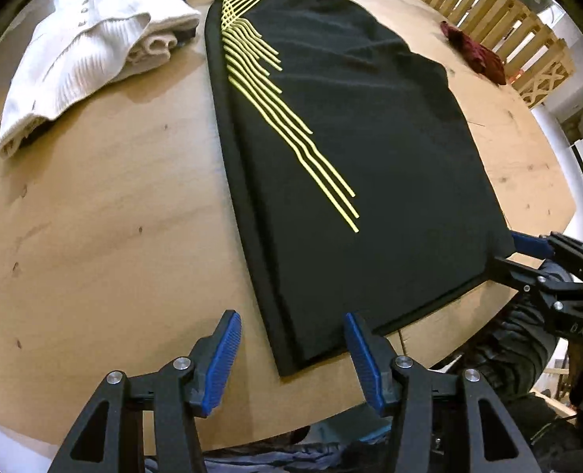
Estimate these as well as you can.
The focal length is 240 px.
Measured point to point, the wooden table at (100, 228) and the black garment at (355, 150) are 7.2 inches apart.
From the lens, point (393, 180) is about 6.4 inches away.
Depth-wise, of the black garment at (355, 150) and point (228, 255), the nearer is point (228, 255).
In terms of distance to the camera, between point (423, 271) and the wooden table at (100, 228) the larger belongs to point (423, 271).
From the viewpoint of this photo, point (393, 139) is 6.8 inches away.
